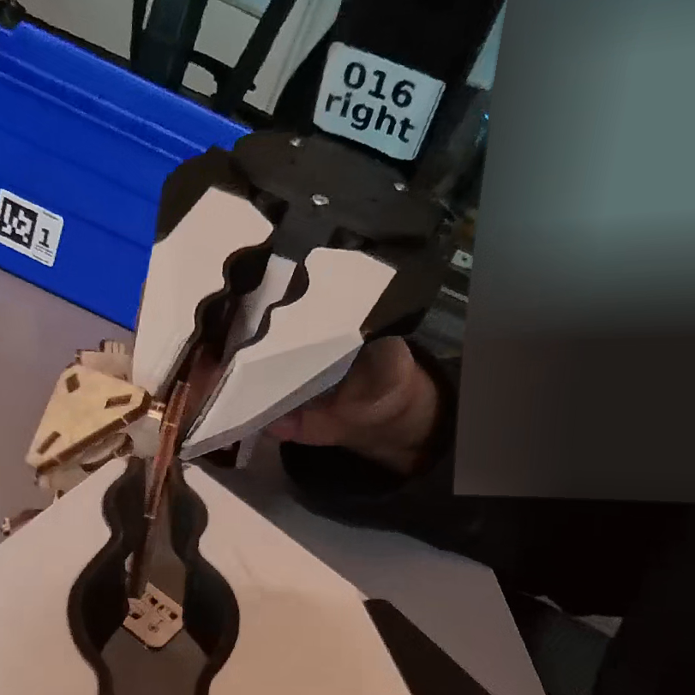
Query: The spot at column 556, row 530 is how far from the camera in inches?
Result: 15 in
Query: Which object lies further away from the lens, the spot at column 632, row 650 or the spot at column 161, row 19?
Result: the spot at column 161, row 19
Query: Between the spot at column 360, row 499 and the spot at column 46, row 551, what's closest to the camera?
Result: the spot at column 46, row 551
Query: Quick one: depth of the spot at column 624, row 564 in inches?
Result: 15 in
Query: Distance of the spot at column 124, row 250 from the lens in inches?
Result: 16 in
